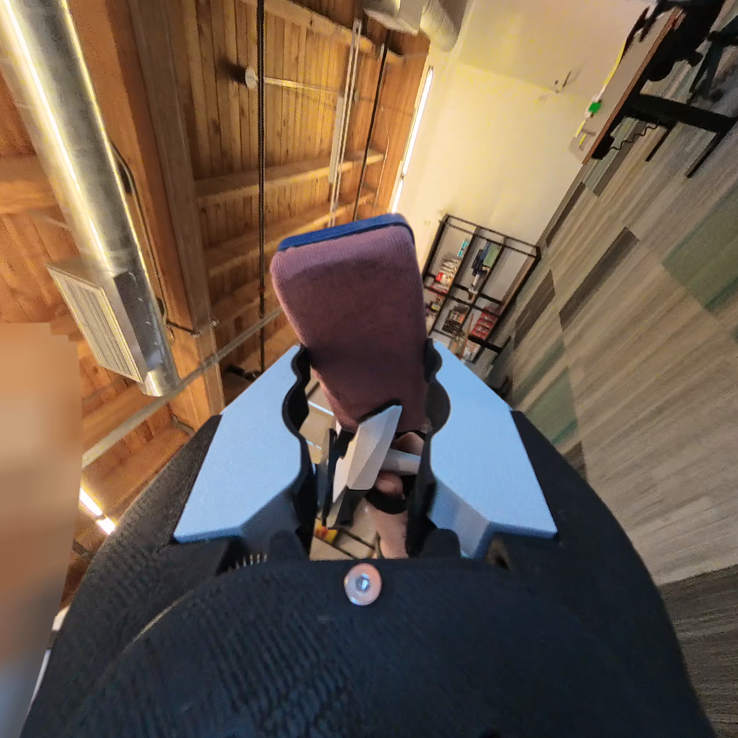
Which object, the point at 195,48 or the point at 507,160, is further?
the point at 507,160

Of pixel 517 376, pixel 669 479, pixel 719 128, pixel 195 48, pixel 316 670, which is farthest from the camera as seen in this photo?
pixel 517 376

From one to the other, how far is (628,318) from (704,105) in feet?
5.77

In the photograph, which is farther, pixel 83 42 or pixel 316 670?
pixel 83 42

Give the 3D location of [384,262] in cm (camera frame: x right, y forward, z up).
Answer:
(0.6, 11.2, 3.8)

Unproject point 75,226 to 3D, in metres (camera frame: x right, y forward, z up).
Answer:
(-1.320, 1.391, 0.640)

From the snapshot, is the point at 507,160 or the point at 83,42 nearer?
the point at 83,42

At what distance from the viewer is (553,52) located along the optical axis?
4002 millimetres

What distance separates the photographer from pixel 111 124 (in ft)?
5.36

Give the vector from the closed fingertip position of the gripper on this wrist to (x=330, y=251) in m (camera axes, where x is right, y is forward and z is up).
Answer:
(-0.012, -0.043, 0.029)

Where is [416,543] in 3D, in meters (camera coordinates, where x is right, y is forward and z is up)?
(0.021, 0.137, -0.077)

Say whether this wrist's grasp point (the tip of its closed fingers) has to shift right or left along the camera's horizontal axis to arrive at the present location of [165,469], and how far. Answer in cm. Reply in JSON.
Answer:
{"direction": "left", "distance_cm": 4.7}

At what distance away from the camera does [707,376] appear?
1.32 metres

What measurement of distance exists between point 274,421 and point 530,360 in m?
3.85

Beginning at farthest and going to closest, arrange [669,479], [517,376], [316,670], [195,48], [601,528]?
[517,376]
[195,48]
[669,479]
[601,528]
[316,670]

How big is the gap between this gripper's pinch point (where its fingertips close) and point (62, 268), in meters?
2.04

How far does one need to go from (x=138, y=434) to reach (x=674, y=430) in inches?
163.32

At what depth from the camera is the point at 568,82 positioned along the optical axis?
4.11 metres

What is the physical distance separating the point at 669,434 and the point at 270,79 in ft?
12.97

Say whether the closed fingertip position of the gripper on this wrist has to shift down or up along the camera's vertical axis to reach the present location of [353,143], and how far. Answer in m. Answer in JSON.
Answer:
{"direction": "up", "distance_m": 3.322}

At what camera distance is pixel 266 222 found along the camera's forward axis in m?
3.67

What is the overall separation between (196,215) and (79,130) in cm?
88.9

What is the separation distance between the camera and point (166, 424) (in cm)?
353.3

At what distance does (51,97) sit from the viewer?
1088mm

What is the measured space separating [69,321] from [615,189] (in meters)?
4.97

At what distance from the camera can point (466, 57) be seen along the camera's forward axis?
4.37 m

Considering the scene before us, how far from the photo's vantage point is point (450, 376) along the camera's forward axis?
0.11m
